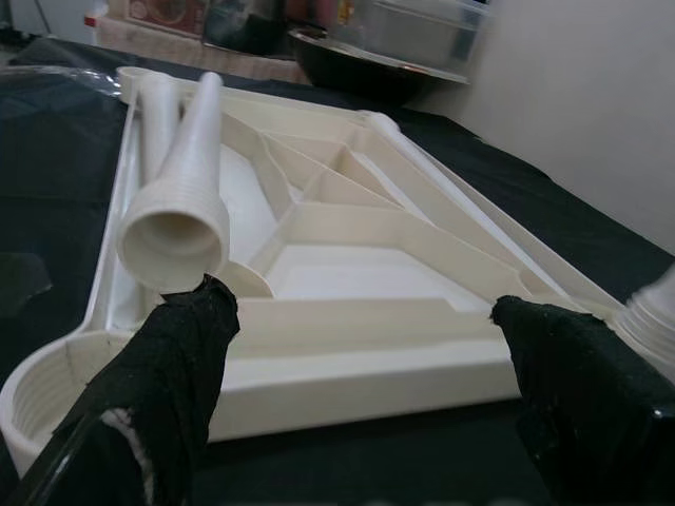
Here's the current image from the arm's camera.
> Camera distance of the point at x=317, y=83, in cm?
95.6 cm.
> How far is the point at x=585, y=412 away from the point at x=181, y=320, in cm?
About 7.1 cm apart.
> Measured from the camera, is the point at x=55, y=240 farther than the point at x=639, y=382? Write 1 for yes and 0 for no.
1
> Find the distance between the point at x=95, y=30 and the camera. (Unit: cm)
Maybe 100.6 cm.
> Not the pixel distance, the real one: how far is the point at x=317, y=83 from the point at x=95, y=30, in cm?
Looks like 55.3 cm.
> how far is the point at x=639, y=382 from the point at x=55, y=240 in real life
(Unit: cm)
It comes to 28.5 cm.
